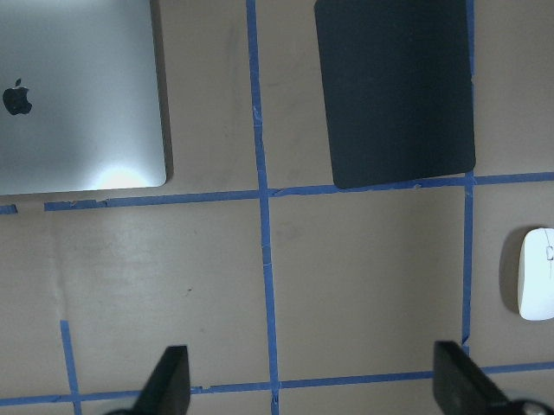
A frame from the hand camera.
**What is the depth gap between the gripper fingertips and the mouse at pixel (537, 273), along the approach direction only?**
~30.5 cm

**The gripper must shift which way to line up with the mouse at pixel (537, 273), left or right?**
right

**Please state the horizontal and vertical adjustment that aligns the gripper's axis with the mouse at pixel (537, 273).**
right 28.8 cm, down 5.3 cm

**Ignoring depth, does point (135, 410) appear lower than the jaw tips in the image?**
yes

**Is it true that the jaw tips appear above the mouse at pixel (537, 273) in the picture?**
no

